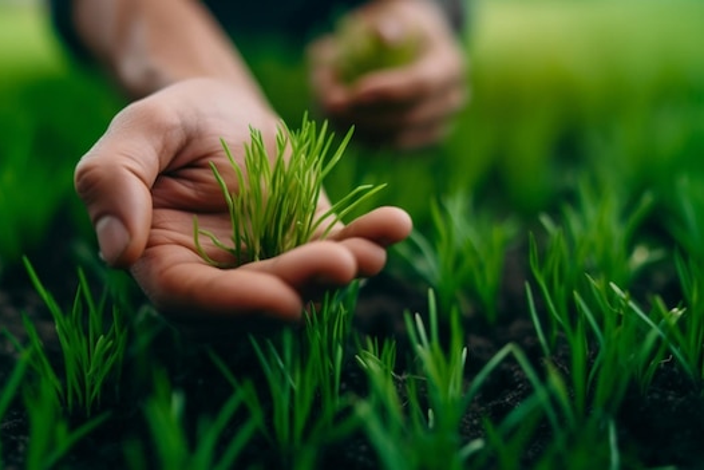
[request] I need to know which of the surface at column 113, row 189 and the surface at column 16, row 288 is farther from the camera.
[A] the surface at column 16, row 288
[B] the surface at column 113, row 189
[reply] [A]
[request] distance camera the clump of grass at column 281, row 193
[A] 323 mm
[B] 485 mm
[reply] [B]
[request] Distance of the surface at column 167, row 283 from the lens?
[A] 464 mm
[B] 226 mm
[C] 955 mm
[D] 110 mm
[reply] [A]
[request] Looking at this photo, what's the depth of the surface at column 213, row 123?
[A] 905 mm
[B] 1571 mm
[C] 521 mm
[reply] [C]
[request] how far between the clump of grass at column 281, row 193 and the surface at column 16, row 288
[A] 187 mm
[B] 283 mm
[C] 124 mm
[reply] [A]
